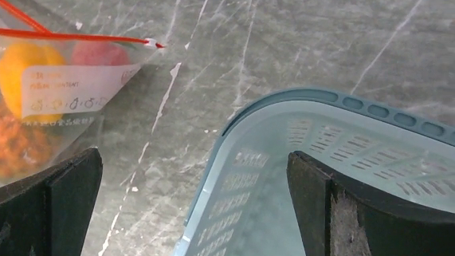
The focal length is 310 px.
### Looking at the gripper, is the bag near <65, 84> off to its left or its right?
left

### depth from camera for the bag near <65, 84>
33.3 cm

